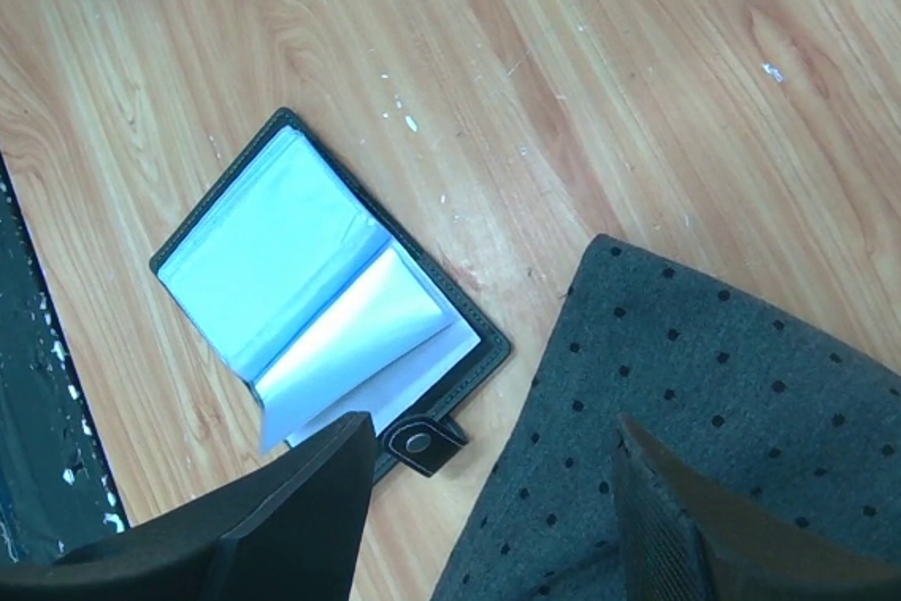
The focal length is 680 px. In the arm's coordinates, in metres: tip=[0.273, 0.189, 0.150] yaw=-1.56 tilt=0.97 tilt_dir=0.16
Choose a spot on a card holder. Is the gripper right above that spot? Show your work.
Card holder: at (422, 438)
Spot straight below the gripper: (566, 414)
Error right in the image ≈ -0.051 m
Error up in the image ≈ -0.008 m
Image right, in the arm's axes = (cos(yaw), sin(yaw)) = (cos(-1.56), sin(-1.56)) = (0.011, -1.000)
Image up, in the arm's axes = (-sin(yaw), cos(yaw)) = (1.000, 0.011)
Move = error right × image right + error up × image up = -0.051 × (0.011, -1.000) + (-0.008) × (1.000, 0.011) = (-0.009, 0.051) m
Goal = tip + move = (0.273, 0.189) + (-0.009, 0.051) = (0.264, 0.240) m
Distance to move = √((-0.009)² + 0.051²) = 0.052 m
Lined up (within 0.02 m)? 0.052 ≥ 0.02, so no
